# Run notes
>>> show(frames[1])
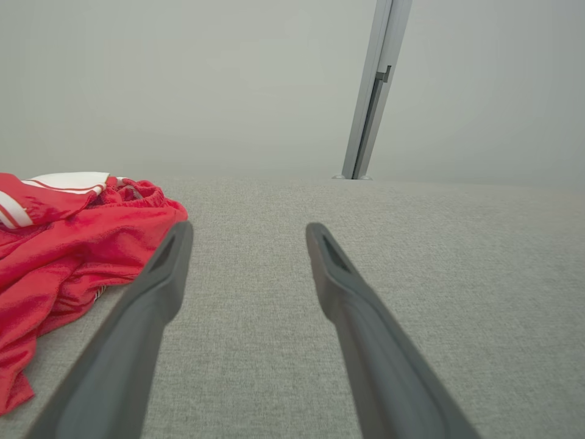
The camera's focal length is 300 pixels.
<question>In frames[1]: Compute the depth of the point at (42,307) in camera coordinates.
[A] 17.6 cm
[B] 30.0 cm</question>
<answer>A</answer>
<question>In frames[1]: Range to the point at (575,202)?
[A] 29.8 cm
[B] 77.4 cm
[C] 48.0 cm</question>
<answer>C</answer>
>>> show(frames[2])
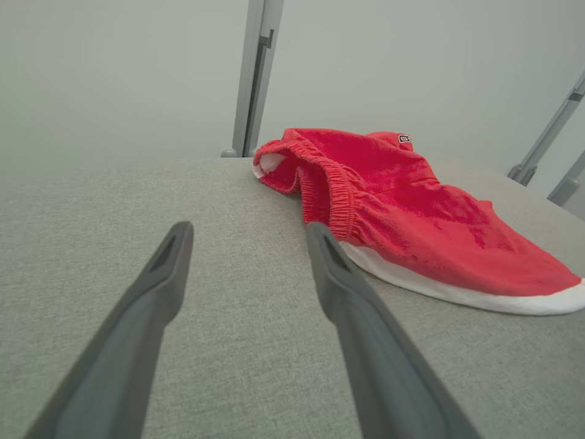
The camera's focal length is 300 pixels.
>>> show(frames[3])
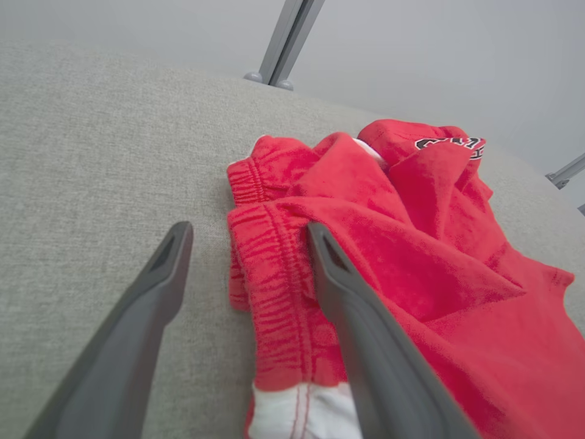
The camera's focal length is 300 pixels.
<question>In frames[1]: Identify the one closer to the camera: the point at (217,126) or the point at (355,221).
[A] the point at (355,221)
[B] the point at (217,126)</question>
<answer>A</answer>
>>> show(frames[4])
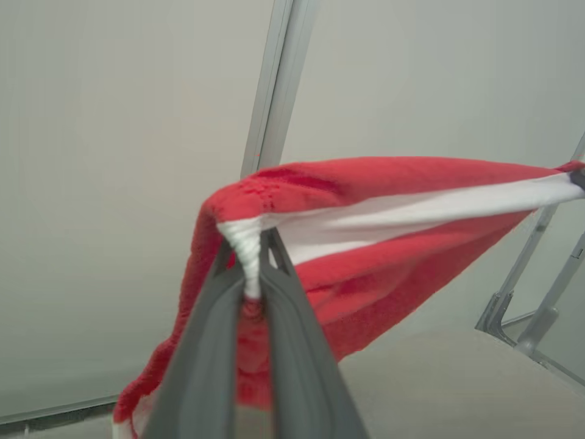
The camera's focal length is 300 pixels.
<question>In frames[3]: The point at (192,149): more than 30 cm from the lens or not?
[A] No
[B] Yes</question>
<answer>A</answer>
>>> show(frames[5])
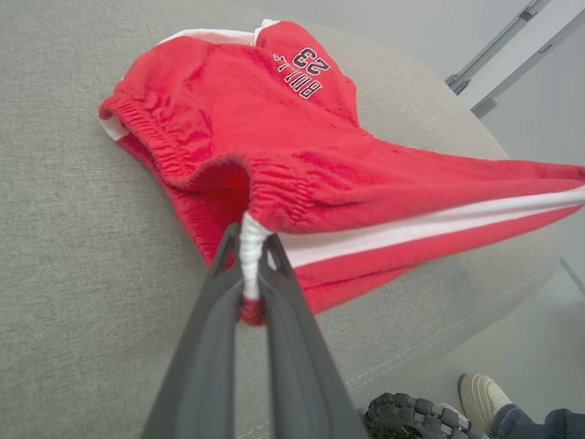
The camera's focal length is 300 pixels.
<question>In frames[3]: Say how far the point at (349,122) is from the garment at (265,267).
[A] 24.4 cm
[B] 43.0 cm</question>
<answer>A</answer>
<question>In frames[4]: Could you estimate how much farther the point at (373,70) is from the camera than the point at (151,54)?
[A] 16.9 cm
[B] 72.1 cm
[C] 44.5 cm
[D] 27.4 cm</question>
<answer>A</answer>
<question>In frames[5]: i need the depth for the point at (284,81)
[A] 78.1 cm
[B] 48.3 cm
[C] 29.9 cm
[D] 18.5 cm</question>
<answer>C</answer>
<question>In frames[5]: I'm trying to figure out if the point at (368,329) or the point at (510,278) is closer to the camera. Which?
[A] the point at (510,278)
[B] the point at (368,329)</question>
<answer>B</answer>
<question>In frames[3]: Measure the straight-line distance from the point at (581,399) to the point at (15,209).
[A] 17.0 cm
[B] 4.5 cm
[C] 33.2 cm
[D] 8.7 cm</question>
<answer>C</answer>
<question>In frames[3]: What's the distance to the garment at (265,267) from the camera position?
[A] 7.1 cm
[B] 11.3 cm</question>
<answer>B</answer>
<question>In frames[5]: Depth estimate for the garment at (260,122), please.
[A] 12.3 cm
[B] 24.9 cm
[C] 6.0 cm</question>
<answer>B</answer>
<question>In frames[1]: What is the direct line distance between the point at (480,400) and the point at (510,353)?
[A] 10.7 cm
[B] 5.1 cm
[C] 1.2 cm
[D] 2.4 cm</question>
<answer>B</answer>
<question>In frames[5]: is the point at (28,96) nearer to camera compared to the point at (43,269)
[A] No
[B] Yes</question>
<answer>A</answer>
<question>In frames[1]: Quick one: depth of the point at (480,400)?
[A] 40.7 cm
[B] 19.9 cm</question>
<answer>B</answer>
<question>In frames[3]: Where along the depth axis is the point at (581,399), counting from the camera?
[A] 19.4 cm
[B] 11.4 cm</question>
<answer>A</answer>
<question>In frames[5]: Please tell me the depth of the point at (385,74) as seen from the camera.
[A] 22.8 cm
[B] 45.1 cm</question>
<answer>B</answer>
